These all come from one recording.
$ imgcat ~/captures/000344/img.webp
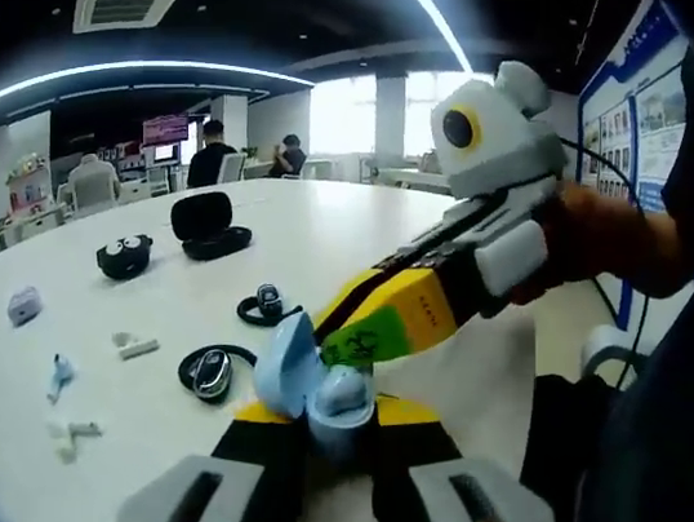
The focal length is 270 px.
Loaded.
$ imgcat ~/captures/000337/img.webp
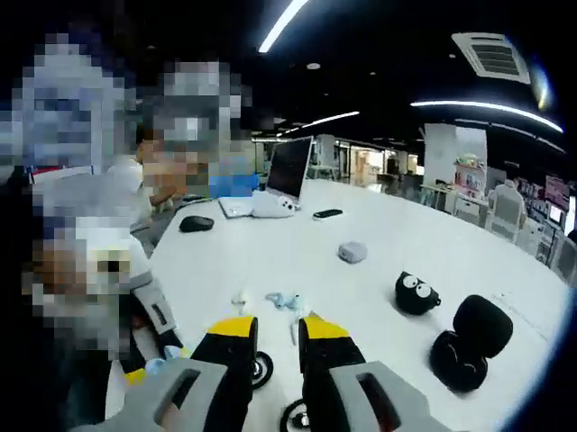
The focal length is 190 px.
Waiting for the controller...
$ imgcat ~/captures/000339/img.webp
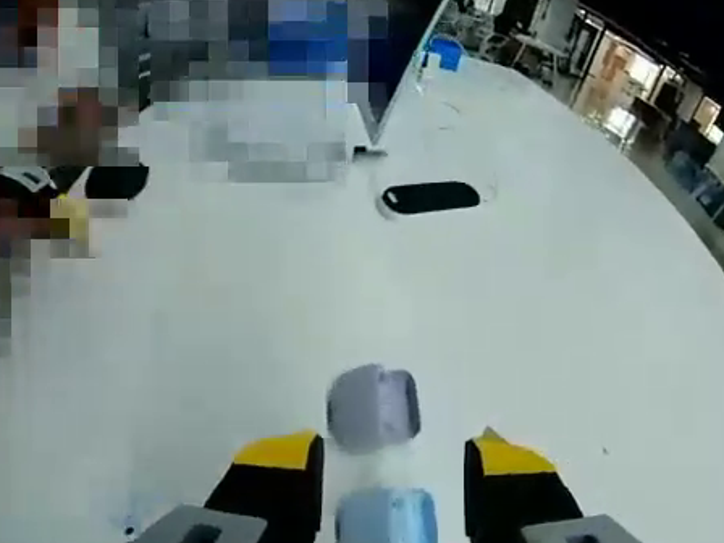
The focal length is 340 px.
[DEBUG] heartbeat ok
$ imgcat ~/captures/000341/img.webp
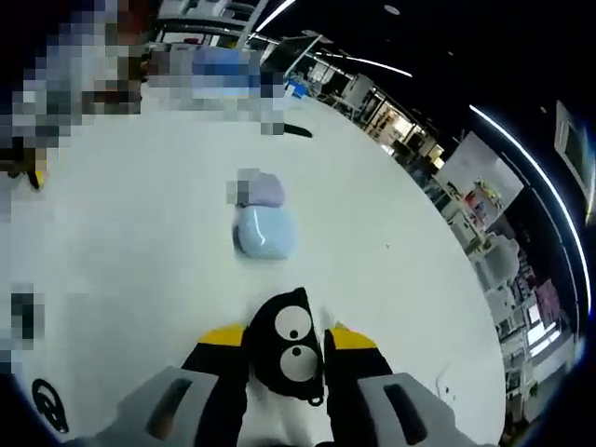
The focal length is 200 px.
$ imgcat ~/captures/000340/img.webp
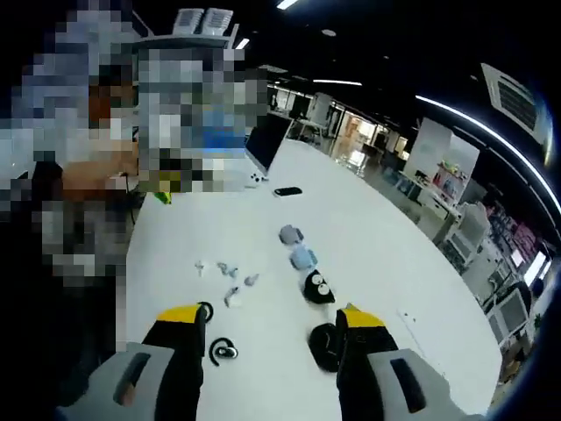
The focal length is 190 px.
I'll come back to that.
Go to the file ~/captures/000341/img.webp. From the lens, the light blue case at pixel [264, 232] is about 15 cm away.
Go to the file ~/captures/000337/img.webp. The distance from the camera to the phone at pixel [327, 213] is 58 cm.
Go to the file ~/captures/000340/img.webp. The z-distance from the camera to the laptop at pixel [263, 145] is 74 cm.
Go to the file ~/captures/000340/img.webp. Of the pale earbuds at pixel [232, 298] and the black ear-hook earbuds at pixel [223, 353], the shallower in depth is the black ear-hook earbuds.
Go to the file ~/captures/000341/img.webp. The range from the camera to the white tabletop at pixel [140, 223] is 13 cm.
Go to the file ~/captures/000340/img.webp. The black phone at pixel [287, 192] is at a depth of 65 cm.
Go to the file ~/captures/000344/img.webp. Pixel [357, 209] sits 53 cm from the camera.
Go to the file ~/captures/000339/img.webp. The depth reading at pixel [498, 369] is 24 cm.
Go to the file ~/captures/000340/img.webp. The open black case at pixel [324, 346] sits 24 cm from the camera.
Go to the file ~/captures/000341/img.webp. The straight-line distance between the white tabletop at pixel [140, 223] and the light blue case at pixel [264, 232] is 11 cm.
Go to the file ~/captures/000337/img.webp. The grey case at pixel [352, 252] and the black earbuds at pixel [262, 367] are 25 cm apart.
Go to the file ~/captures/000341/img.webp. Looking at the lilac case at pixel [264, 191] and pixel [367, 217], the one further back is pixel [367, 217].
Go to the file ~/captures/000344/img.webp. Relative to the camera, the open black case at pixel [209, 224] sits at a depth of 32 cm.
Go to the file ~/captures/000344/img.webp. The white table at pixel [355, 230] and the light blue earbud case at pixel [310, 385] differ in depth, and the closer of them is the light blue earbud case.
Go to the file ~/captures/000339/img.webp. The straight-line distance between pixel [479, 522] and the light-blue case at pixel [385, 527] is 11 cm.
